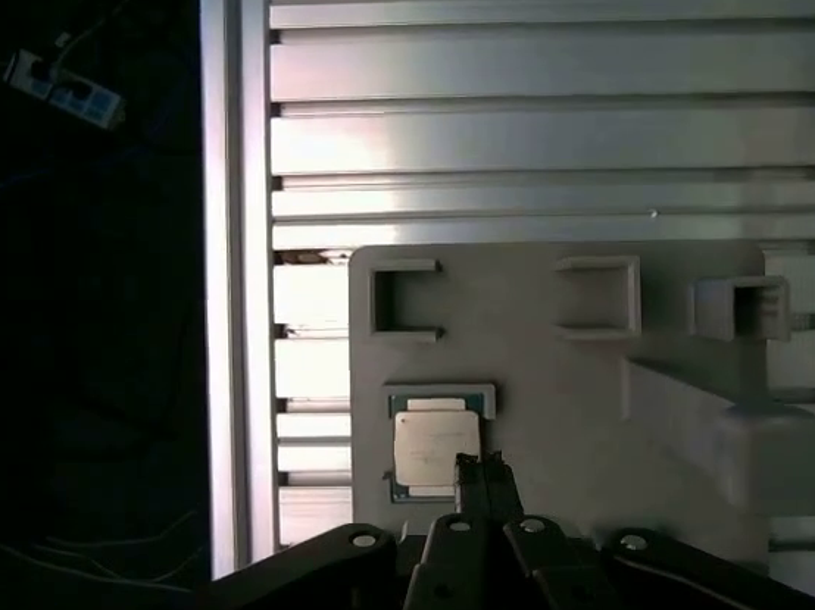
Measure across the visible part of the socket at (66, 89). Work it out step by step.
Real size ≈ 7.4 cm
Edge pixels: (58, 107), (74, 74)
Size in the image = √((74 − 58)² + (107 − 74)²) = 37 px
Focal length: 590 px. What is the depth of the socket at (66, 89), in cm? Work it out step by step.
Depth = focal length × real size / size in the image = 590 × 7.4 / 37 = 118.0 cm
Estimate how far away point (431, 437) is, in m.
0.290
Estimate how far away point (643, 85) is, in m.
0.308
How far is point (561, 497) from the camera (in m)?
0.305
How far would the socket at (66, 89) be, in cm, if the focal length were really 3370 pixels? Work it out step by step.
Depth = focal length × real size / size in the image = 3370 × 7.4 / 37 = 674.0 cm
